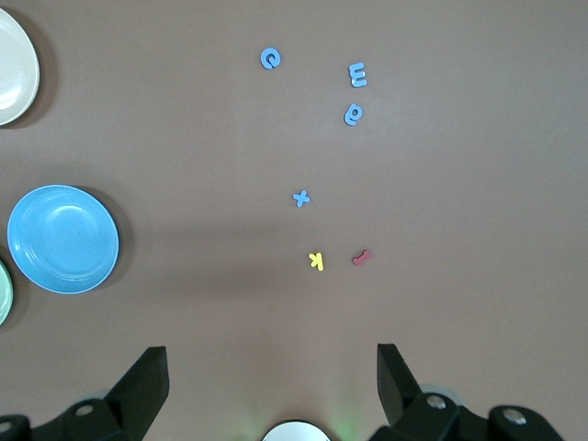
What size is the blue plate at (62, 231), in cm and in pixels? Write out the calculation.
Actual size ≈ 19.7 cm
Edge pixels: (22, 198), (103, 279)
Apparent size = √((103 − 22)² + (279 − 198)²) = 115 px
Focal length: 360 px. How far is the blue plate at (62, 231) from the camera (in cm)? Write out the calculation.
Depth = focal length × actual size ÷ apparent size = 360 × 19.7 ÷ 115 = 61.7 cm
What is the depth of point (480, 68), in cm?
58.8
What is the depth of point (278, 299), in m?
0.662
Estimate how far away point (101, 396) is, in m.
0.703
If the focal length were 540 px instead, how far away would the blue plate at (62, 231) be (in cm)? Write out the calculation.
Depth = focal length × actual size ÷ apparent size = 540 × 19.7 ÷ 115 = 92.5 cm
